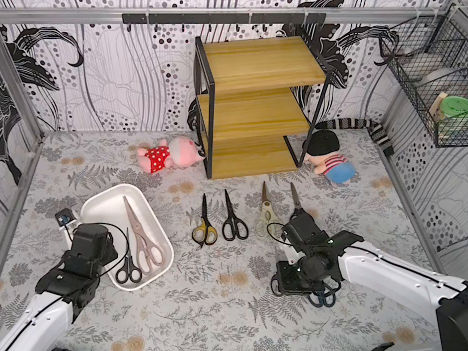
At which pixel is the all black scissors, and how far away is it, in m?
(234, 227), 1.001 m
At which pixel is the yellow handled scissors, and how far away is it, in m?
(206, 234), 0.980 m
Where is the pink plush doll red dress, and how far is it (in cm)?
(180, 151), 109.6 cm
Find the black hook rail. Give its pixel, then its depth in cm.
(126, 19), 92.5 cm
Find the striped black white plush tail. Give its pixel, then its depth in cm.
(379, 133), 122.8 cm
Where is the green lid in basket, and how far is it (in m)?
(451, 106), 0.812 m
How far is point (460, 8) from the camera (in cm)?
88.2
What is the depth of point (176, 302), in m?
0.88
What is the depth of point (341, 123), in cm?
123.2
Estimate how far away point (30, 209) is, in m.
1.05
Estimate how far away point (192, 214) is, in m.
1.03
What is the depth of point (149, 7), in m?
0.94
